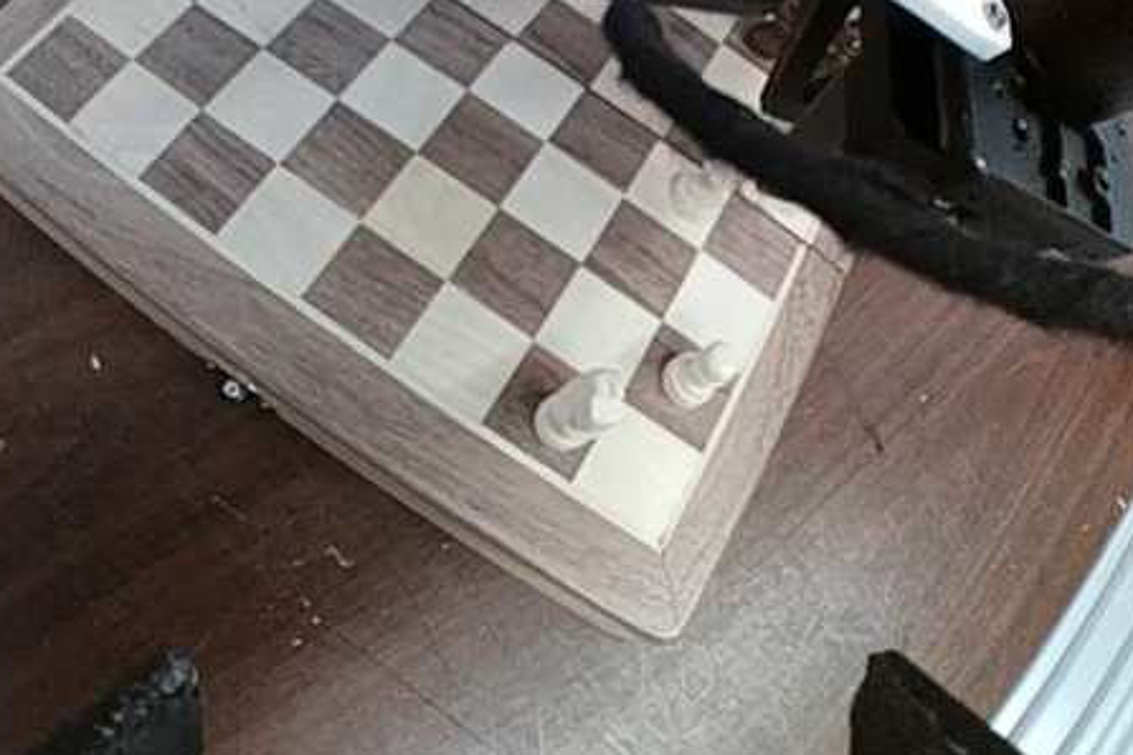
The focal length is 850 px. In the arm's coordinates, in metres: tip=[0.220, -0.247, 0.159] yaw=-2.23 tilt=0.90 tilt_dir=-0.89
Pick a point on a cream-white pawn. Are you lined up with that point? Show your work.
Cream-white pawn: at (586, 406)
Where the gripper would land if lowered vertically: (386, 667)
Offset right in the picture ≈ 0.045 m
Offset up in the picture ≈ 0.071 m
Picture right, in the arm's axes = (cos(yaw), sin(yaw)) = (cos(-2.23), sin(-2.23)) = (-0.612, -0.790)
Picture up, in the arm's axes = (-sin(yaw), cos(yaw)) = (0.790, -0.612)
Move = offset right × picture right + offset up × picture up = 0.045 × (-0.612, -0.790) + 0.071 × (0.790, -0.612) = (0.029, -0.079) m
New position = tip + move = (0.220, -0.247) + (0.029, -0.079) = (0.249, -0.326) m
Distance to move = √(0.029² + (-0.079)²) = 0.084 m
Lined up (within 0.02 m)? 0.084 ≥ 0.02, so no
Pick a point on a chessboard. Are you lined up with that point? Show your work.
Chessboard: at (292, 102)
Where the gripper would land if lowered vertically: (386, 667)
Offset right in the picture ≈ -0.044 m
Offset up in the picture ≈ 0.163 m
Picture right, in the arm's axes = (cos(yaw), sin(yaw)) = (cos(-2.23), sin(-2.23)) = (-0.612, -0.790)
Picture up, in the arm's axes = (-sin(yaw), cos(yaw)) = (0.790, -0.612)
Move = offset right × picture right + offset up × picture up = -0.044 × (-0.612, -0.790) + 0.163 × (0.790, -0.612) = (0.156, -0.065) m
New position = tip + move = (0.220, -0.247) + (0.156, -0.065) = (0.376, -0.312) m
Distance to move = √(0.156² + (-0.065)²) = 0.169 m
Lined up (within 0.02 m)? 0.169 ≥ 0.02, so no
